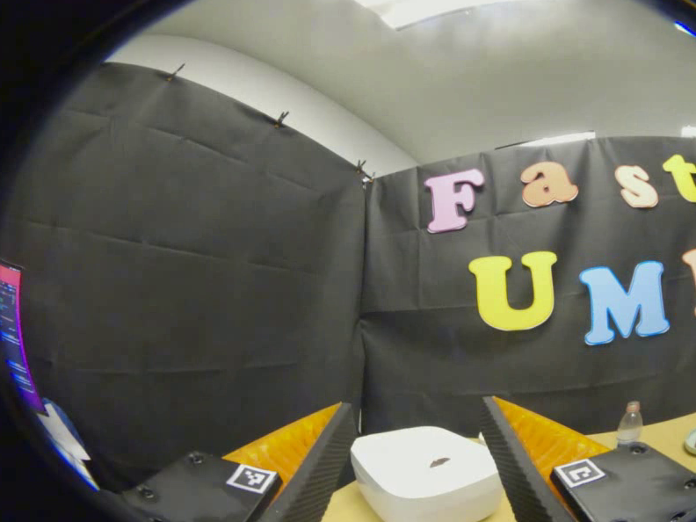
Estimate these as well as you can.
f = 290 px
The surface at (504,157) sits 4ft from the camera.
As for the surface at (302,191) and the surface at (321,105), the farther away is the surface at (321,105).
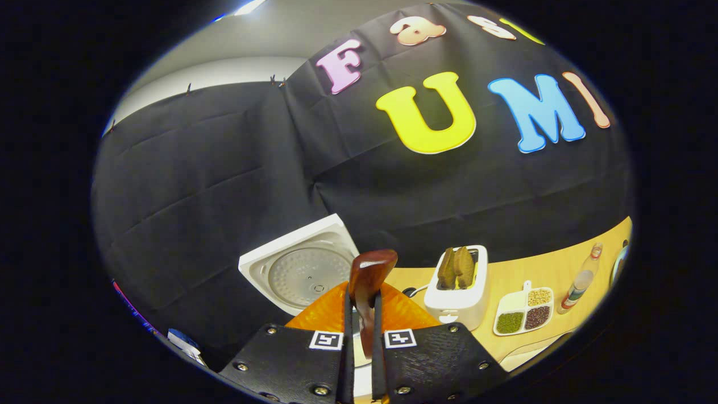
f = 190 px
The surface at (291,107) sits 3ft from the camera.
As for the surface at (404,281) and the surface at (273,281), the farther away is the surface at (404,281).
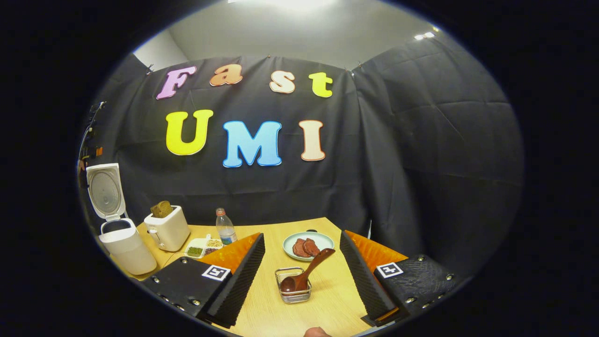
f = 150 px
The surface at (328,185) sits 3ft from the camera.
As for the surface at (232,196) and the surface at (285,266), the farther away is the surface at (232,196).
